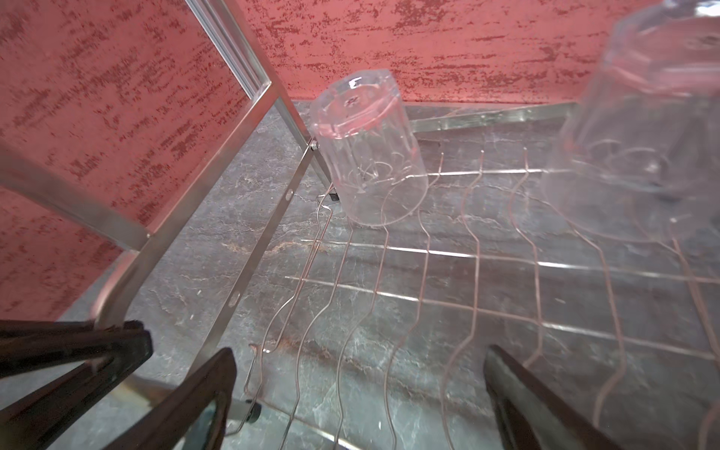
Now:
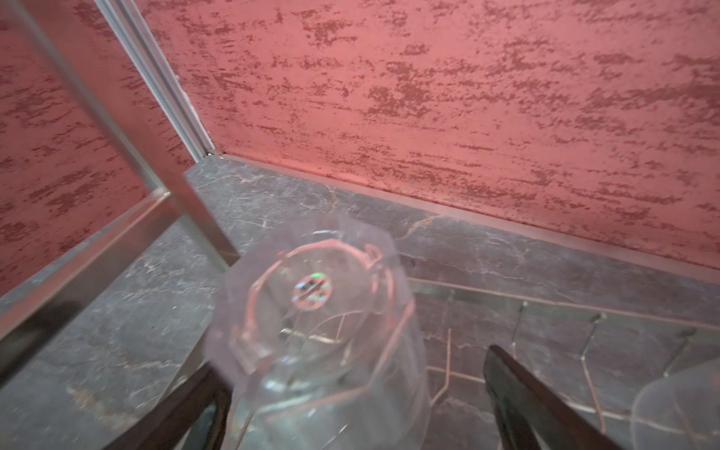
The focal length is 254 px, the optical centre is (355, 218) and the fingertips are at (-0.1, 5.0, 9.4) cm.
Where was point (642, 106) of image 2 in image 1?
out of view
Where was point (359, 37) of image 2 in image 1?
out of view
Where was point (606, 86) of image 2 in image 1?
out of view
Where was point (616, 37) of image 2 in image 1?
out of view
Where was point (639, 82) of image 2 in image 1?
out of view
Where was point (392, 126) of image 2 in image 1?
[417, 35]
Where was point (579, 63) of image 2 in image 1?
out of view
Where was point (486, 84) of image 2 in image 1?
out of view
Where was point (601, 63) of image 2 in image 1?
out of view
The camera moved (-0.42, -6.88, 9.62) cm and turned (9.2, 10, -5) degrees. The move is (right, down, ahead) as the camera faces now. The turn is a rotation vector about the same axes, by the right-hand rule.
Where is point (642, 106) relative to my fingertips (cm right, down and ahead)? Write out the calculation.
Match in image 1: out of view, so can't triangulate
Depth by eye ≈ 17.8 cm
Right of the camera ≈ 20.2 cm
Down from the camera ≈ -7.4 cm
Offset = (right, down, depth) − fingertips = (20.2, -7.4, 17.8) − (-0.1, 5.0, 9.4) = (20.3, -12.4, 8.4) cm
Would closing now pinch that exact spot? no
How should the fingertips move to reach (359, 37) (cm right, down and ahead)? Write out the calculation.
Match in image 1: out of view, so can't triangulate
Depth by eye ≈ 24.4 cm
Right of the camera ≈ 0.4 cm
Down from the camera ≈ -16.4 cm
Offset = (right, down, depth) − fingertips = (0.4, -16.4, 24.4) − (-0.1, 5.0, 9.4) = (0.5, -21.4, 15.0) cm
Would closing now pinch that exact spot? no
